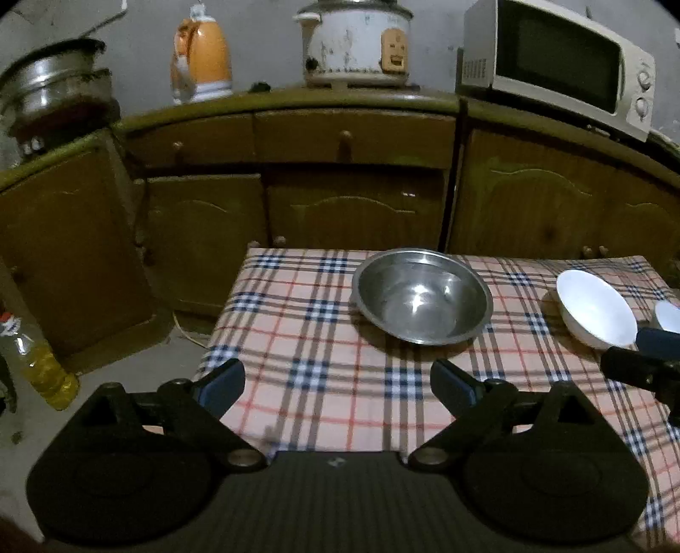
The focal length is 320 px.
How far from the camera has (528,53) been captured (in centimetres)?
42.7

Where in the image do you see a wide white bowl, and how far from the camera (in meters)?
[595, 309], 0.374 meters

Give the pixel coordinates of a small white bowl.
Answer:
(667, 317)

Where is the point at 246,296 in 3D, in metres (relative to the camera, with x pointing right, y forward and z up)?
(-0.127, 0.427, -0.008)

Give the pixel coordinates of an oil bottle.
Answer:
[43, 366]

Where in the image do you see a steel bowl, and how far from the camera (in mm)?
[423,296], 415 mm

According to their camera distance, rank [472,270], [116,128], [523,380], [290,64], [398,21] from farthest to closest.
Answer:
[290,64]
[116,128]
[398,21]
[472,270]
[523,380]

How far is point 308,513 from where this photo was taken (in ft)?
0.145

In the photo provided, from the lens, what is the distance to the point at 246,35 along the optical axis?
0.792 metres

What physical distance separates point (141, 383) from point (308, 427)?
801mm

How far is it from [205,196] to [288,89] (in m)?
0.333

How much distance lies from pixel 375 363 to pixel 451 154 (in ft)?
1.338

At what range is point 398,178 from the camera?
1.944 ft

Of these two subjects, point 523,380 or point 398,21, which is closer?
point 523,380

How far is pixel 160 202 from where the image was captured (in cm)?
68.2

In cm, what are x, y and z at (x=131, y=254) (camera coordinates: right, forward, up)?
(-58.2, 75.2, 10.1)

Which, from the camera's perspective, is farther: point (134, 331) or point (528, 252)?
point (134, 331)

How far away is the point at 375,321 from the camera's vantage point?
33.1 centimetres

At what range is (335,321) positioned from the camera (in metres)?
0.397

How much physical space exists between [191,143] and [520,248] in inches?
29.80

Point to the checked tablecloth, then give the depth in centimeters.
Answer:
[319, 374], 33.3 centimeters

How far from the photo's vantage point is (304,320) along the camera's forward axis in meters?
0.396
